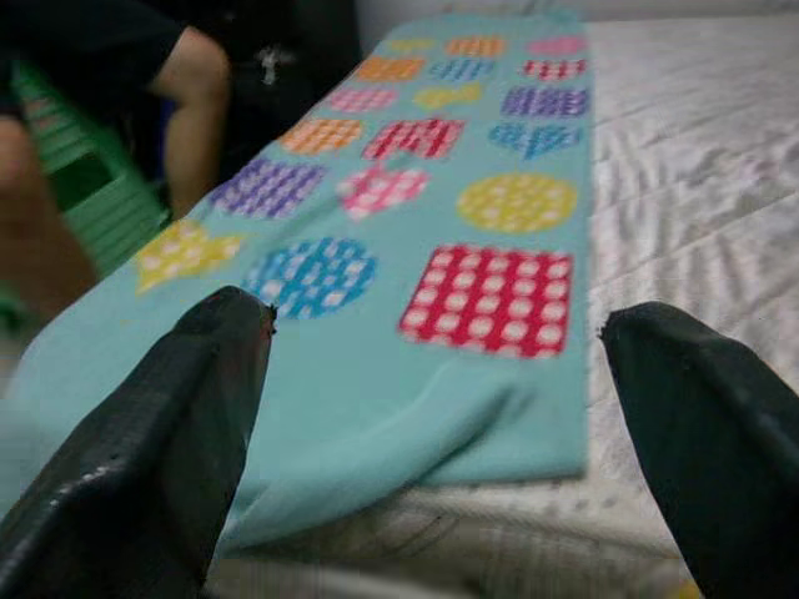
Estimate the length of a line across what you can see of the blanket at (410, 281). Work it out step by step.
Real size ≈ 47.3 cm
Edge pixels: (104, 281), (588, 281)
Size in the image = 588 - 104 = 484 px
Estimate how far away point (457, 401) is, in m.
0.34
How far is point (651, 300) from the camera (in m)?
0.42
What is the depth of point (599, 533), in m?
0.28
